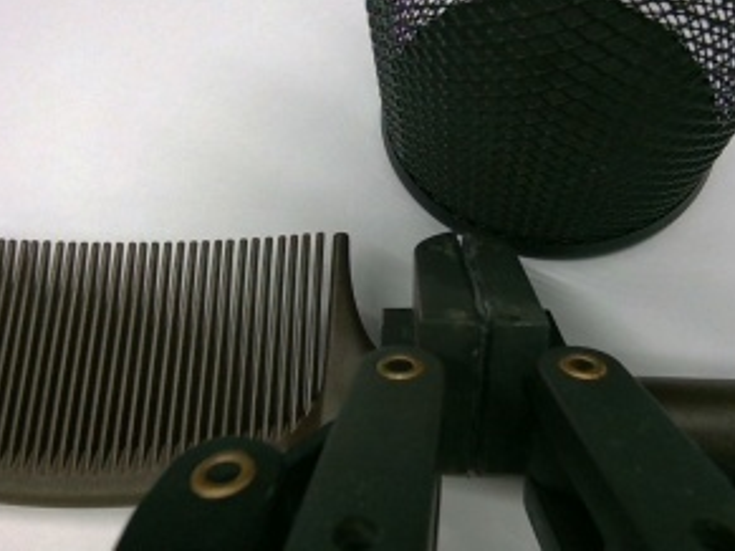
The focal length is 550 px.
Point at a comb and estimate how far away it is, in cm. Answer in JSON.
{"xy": [82, 355], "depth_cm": 11.1}
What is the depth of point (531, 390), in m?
0.070
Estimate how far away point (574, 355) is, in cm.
6.9
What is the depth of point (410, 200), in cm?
13.2
